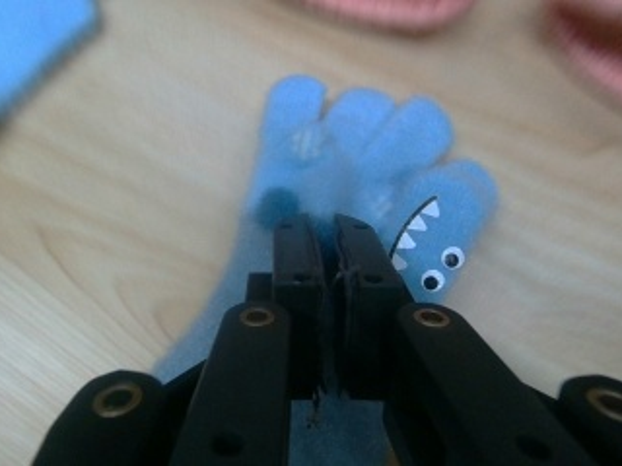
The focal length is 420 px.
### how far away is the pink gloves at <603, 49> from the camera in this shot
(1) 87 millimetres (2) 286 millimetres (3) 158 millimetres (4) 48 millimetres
3

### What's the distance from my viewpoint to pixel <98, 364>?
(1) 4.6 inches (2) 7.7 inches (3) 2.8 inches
1

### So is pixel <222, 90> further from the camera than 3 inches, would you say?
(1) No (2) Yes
2

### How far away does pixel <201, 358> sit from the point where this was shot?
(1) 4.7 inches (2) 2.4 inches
1

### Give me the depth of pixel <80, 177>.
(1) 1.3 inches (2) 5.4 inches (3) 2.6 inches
2

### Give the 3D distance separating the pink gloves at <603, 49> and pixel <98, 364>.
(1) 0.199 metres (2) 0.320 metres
1

